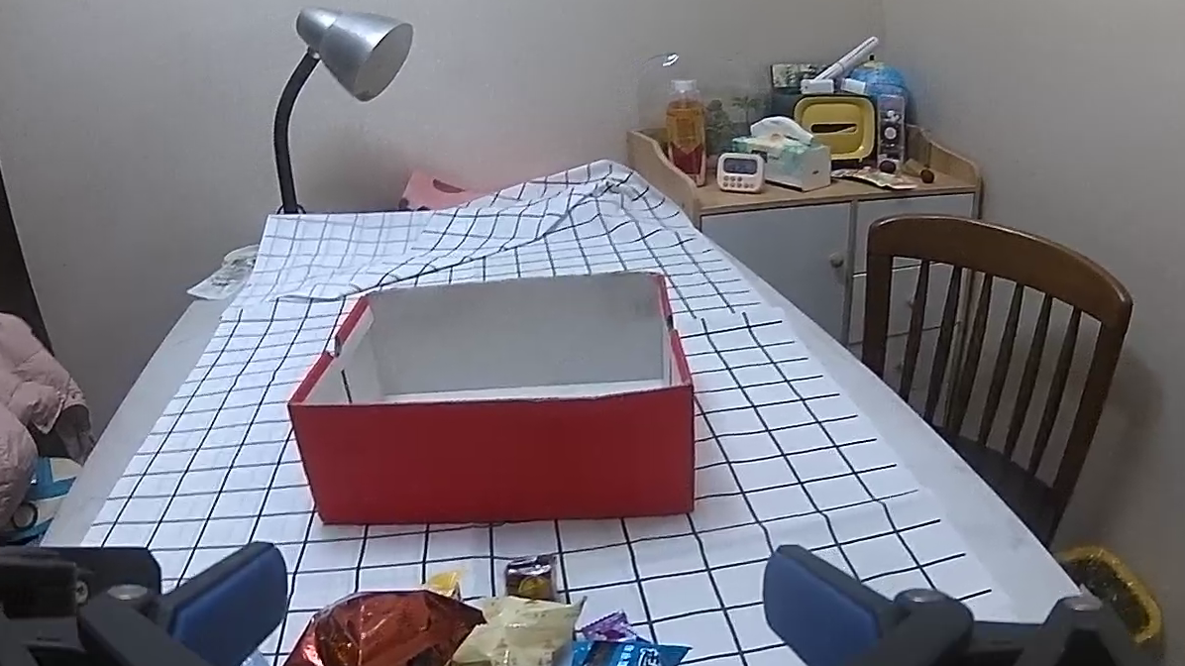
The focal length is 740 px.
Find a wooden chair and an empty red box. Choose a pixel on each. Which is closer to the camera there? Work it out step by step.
Wooden chair: pixel (991, 335), depth ≈ 104.9 cm
Empty red box: pixel (499, 452), depth ≈ 50.8 cm
Depths: 50.8 < 104.9
Answer: empty red box
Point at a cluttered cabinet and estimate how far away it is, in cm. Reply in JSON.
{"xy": [809, 170], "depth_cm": 117.9}
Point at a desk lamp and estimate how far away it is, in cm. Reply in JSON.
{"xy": [346, 77], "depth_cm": 101.5}
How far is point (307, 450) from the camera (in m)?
0.523
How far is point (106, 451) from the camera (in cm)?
68.4
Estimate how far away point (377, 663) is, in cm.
33.5
